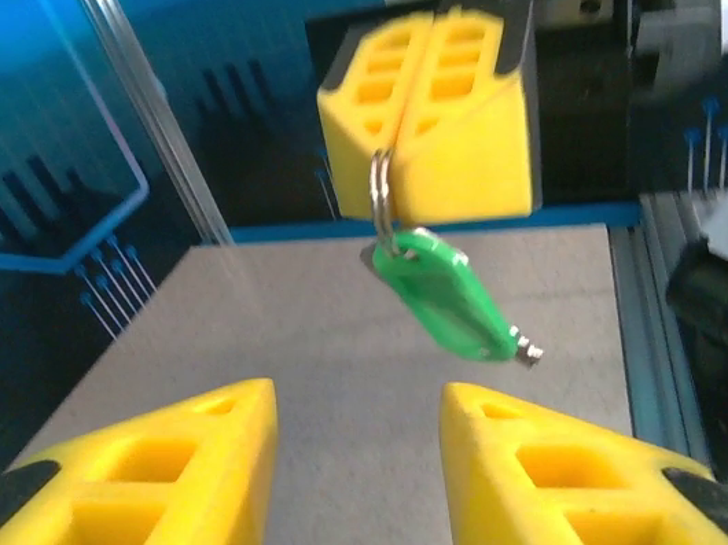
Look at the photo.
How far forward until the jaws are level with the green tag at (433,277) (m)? 0.041 meters
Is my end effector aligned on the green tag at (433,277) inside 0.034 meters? yes
